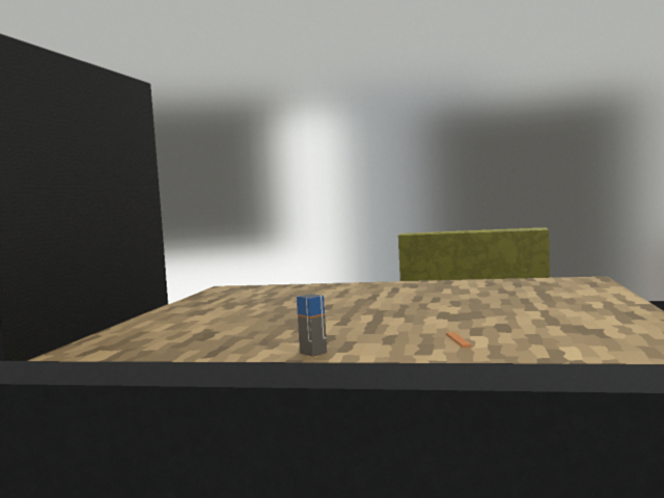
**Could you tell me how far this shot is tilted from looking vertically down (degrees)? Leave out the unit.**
85

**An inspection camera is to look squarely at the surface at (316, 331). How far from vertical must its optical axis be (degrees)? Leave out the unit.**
90

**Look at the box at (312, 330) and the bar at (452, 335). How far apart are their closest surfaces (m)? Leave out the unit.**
0.164

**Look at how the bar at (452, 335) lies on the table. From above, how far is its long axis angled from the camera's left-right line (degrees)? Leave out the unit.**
84

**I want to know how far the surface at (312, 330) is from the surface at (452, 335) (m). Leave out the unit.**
0.190

